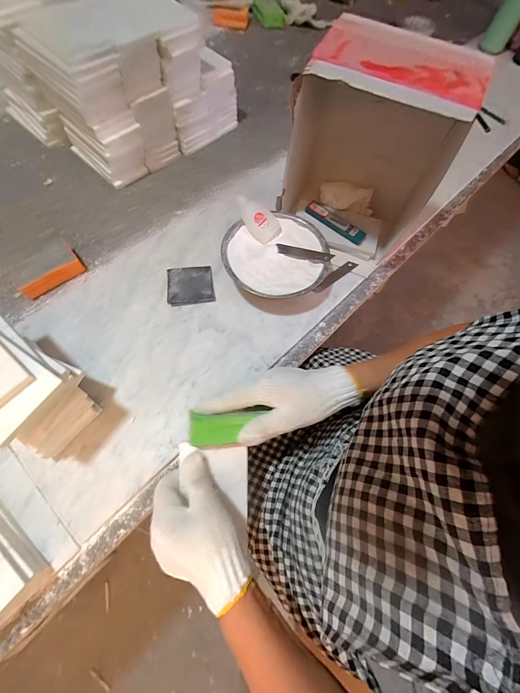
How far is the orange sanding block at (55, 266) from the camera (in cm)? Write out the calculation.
Opposite edges: (16, 288), (77, 254)
True span ~ 11.1 cm
Span in the image = sqrt((77 - 16)**2 + (288 - 254)**2) = 70 px
Focal length ~ 290 px
Distance from the camera = focal length * true span / span in the image = 290 * 11.1 / 70 = 46.0 cm
